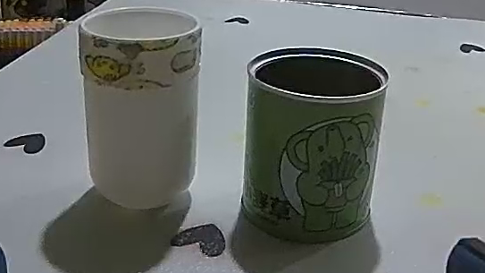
**Question:** Is the white cup neither right of the centre nor in the exact middle of the photo?
**Answer:** yes

**Question:** Would panning the wrist camera slightly left bring the white cup nearer the image centre?
**Answer:** yes

